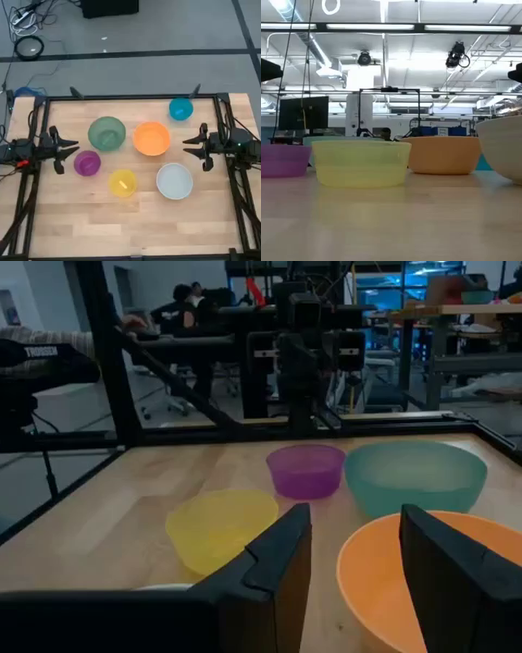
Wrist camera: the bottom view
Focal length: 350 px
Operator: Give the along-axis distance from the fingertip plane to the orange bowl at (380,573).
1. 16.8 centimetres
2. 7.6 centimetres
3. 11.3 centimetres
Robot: 1
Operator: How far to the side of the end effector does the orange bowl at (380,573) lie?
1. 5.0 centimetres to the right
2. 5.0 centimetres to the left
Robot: 1
